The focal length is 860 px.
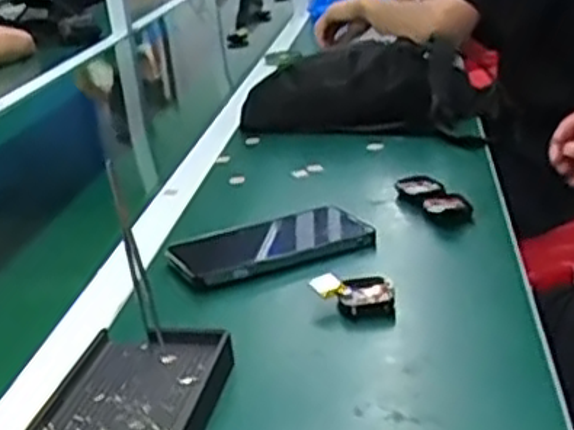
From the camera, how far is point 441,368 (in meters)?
0.518

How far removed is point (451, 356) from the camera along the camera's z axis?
52.7 cm

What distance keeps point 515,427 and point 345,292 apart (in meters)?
0.175

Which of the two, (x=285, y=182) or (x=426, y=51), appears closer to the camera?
(x=285, y=182)

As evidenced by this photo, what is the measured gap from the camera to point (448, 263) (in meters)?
0.656

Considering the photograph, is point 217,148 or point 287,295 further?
point 217,148

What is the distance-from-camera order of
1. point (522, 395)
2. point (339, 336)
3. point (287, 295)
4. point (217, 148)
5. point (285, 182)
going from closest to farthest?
point (522, 395), point (339, 336), point (287, 295), point (285, 182), point (217, 148)

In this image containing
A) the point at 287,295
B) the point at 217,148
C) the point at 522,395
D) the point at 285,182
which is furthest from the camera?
the point at 217,148

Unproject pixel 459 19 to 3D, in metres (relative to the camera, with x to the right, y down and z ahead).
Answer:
(0.248, -0.281, 1.253)

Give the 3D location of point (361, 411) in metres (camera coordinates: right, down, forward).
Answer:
(0.042, 0.111, 0.484)

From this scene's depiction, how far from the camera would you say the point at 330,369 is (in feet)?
1.768

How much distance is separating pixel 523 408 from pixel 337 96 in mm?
581

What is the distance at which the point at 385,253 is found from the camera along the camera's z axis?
683mm

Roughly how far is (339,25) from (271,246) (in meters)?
0.805

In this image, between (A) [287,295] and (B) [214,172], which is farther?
(B) [214,172]

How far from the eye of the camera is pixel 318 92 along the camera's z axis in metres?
1.008

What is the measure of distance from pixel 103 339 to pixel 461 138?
0.510 meters

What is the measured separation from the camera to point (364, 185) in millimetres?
844

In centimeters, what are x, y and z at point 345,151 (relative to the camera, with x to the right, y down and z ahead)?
(6.3, -6.9, 94.7)

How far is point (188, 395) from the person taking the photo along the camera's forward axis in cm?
49.1

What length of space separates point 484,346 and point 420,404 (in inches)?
2.82

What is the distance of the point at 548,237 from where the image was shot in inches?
57.52

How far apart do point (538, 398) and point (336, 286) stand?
0.549 feet
